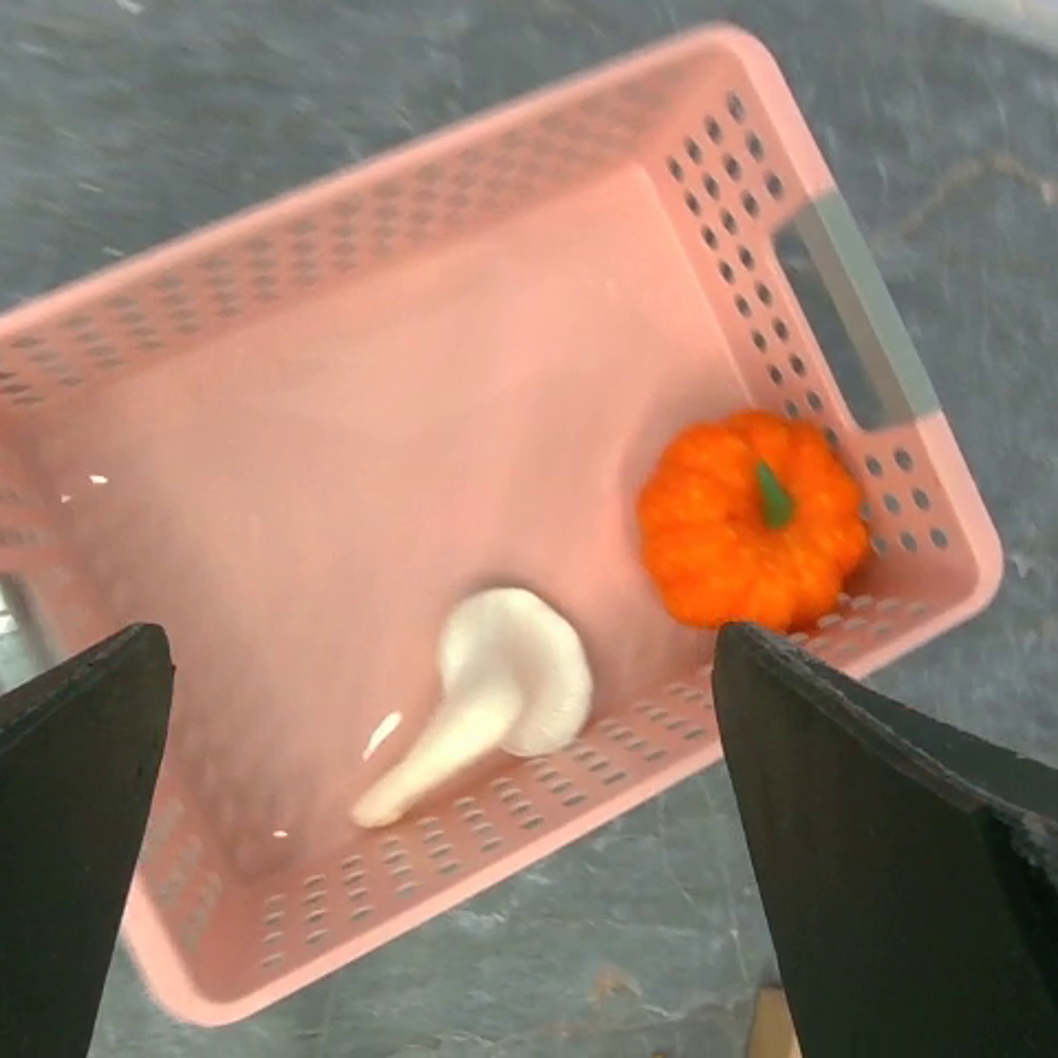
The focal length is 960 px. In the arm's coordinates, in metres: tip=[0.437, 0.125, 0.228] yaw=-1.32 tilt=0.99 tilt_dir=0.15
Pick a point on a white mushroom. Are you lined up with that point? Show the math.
White mushroom: at (512, 655)
Where the gripper would land if it went straight down: (359, 629)
Offset right in the image: about 0.055 m
Offset up in the image: about -0.009 m
Image right, in the arm's axes = (cos(yaw), sin(yaw)) = (cos(-1.32), sin(-1.32)) = (0.248, -0.969)
Image up, in the arm's axes = (-sin(yaw), cos(yaw)) = (0.969, 0.248)
Move = offset right * image right + offset up * image up = 0.055 * (0.248, -0.969) + (-0.009) * (0.969, 0.248) = (0.005, -0.056) m
Target = tip + move = (0.437, 0.125) + (0.005, -0.056) = (0.442, 0.069) m
Distance to move = sqrt(0.005^2 + (-0.056)^2) = 0.056 m
Lined up (within 0.02 m)? 0.056 >= 0.02, so no
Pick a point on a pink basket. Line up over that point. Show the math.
Pink basket: at (322, 424)
Where the gripper would land if it went straight down: (359, 629)
Offset right in the image: about -0.015 m
Offset up in the image: about 0.077 m
Image right, in the arm's axes = (cos(yaw), sin(yaw)) = (cos(-1.32), sin(-1.32)) = (0.248, -0.969)
Image up, in the arm's axes = (-sin(yaw), cos(yaw)) = (0.969, 0.248)
Move = offset right * image right + offset up * image up = -0.015 * (0.248, -0.969) + 0.077 * (0.969, 0.248) = (0.071, 0.034) m
Target = tip + move = (0.437, 0.125) + (0.071, 0.034) = (0.508, 0.159) m
Distance to move = sqrt(0.071^2 + 0.034^2) = 0.079 m
Lined up before the move (within 0.02 m)? 0.079 >= 0.02, so no
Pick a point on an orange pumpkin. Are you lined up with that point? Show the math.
Orange pumpkin: at (750, 523)
Where the gripper would land if it went straight down: (359, 629)
Offset right in the image: about 0.130 m
Offset up in the image: about 0.037 m
Image right, in the arm's axes = (cos(yaw), sin(yaw)) = (cos(-1.32), sin(-1.32)) = (0.248, -0.969)
Image up, in the arm's axes = (-sin(yaw), cos(yaw)) = (0.969, 0.248)
Move = offset right * image right + offset up * image up = 0.130 * (0.248, -0.969) + 0.037 * (0.969, 0.248) = (0.068, -0.117) m
Target = tip + move = (0.437, 0.125) + (0.068, -0.117) = (0.505, 0.008) m
Distance to move = sqrt(0.068^2 + (-0.117)^2) = 0.135 m
Lined up (within 0.02 m)? 0.135 >= 0.02, so no
